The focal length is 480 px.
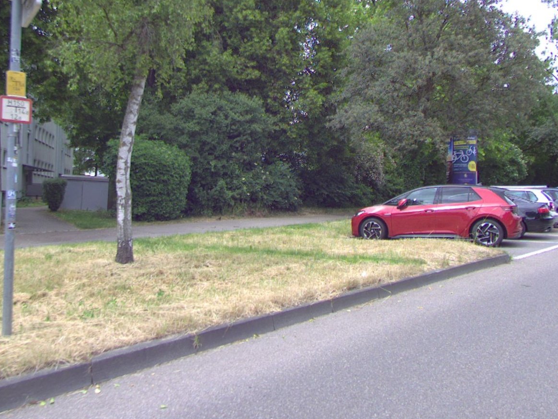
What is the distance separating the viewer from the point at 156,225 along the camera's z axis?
1584cm

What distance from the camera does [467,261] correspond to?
858 cm

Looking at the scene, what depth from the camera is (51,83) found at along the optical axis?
12.1 m

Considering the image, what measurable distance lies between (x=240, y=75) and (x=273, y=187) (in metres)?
5.12

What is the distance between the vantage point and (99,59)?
21.7 ft

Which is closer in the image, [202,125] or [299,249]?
[299,249]

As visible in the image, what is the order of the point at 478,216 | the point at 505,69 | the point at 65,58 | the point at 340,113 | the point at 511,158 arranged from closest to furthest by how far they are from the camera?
the point at 65,58 < the point at 478,216 < the point at 340,113 < the point at 505,69 < the point at 511,158

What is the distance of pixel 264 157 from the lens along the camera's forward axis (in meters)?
22.5

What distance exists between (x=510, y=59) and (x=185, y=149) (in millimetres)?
12336

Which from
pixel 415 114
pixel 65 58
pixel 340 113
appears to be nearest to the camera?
pixel 65 58

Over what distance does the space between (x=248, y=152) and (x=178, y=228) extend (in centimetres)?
644

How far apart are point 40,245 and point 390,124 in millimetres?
12971

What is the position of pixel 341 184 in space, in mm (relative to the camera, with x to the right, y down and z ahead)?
(3118, -1267, 24881)

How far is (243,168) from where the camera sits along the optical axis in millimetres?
20360

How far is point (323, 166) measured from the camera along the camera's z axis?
25.6m

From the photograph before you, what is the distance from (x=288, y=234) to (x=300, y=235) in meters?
0.52

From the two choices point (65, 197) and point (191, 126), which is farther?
point (65, 197)

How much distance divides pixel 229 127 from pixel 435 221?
9.66m

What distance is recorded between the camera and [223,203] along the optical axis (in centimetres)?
1944

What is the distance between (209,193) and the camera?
19408 mm

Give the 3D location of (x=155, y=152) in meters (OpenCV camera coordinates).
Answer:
(-4.42, -1.96, 16.59)

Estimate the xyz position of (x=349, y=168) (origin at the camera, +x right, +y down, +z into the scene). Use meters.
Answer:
(3.85, -2.24, 27.07)

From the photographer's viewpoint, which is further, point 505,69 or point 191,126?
point 505,69
